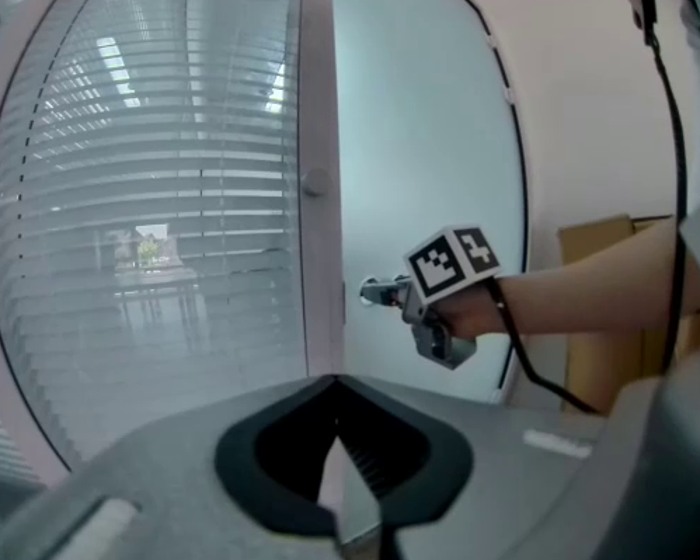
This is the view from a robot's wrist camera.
Which object, the spot at (267, 324) or the spot at (441, 162), has more distance to the camera? Tell me briefly.

It's the spot at (441, 162).

What is the depth value of the spot at (333, 281)? Round it. Tell me briefly.

Looks like 25 centimeters.

what is distance of the spot at (244, 223) to the camera
Round it. Tell me briefly.

About 19 centimeters.

Of the spot at (418, 334) and the spot at (248, 250), which has the smaller depth? Tell me briefly.

The spot at (248, 250) is closer.

camera to the spot at (184, 187) distance pls
Round it. Tell me briefly.

Looks like 15 centimeters.

How far do you reckon the spot at (244, 223) is from the spot at (184, 187)? Round it. Tell me briefly.

Roughly 7 centimeters.

